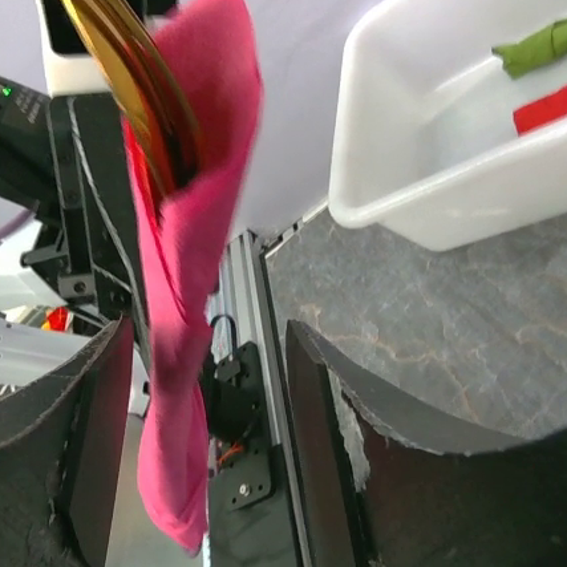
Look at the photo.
Q: Say whether the pink wrap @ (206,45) is less than 20 centimeters from the pincer tips.
(1) Yes (2) No
A: (1) Yes
